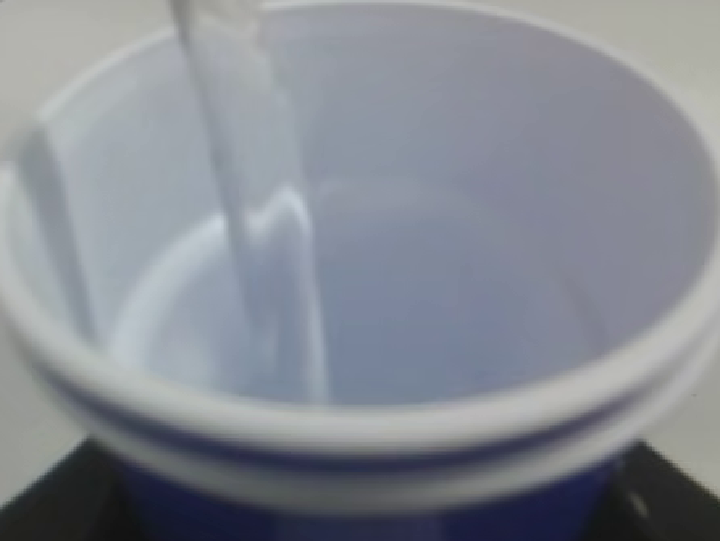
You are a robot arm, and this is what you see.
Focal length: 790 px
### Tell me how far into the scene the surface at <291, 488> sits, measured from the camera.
The depth at the surface at <291, 488> is 0.063 meters.

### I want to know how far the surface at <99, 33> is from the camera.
The surface at <99, 33> is at a depth of 0.494 meters.

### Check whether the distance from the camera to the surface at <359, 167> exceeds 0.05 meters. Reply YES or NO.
YES

